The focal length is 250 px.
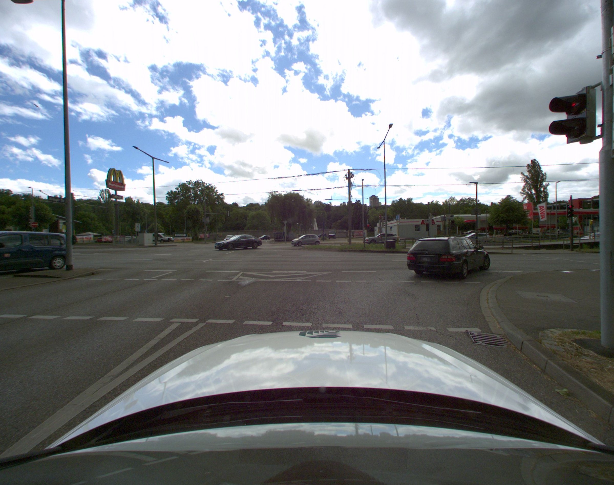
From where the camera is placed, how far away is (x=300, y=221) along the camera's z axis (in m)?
70.3

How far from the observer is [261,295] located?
259 inches

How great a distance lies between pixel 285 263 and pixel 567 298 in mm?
10645

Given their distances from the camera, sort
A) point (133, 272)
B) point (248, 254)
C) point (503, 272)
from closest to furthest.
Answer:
point (503, 272) → point (133, 272) → point (248, 254)

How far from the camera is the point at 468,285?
7.48 meters

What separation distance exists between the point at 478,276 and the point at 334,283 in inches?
222

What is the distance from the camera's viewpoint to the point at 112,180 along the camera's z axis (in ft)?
170

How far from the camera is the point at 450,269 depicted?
7933 mm

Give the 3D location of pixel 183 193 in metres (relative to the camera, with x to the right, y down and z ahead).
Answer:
(-31.72, -12.47, 65.15)

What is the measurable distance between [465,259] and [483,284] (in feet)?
4.34

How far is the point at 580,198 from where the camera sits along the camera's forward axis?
245 feet

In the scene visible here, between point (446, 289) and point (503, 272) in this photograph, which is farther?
point (503, 272)

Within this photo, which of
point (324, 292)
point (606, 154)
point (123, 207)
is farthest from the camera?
point (123, 207)

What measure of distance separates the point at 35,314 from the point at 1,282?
578 cm

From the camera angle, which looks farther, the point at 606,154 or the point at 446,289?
the point at 446,289

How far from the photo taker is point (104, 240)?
51.0 meters

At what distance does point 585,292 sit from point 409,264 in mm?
4410

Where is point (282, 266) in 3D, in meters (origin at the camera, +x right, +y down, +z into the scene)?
(-1.20, 1.17, 12.49)

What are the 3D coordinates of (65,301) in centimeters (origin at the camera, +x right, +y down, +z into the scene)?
(-578, 138, 622)

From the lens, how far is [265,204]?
6904 cm

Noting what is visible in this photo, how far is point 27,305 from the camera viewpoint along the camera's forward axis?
5970 millimetres

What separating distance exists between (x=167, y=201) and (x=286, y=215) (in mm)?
30795

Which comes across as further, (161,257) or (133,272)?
(161,257)
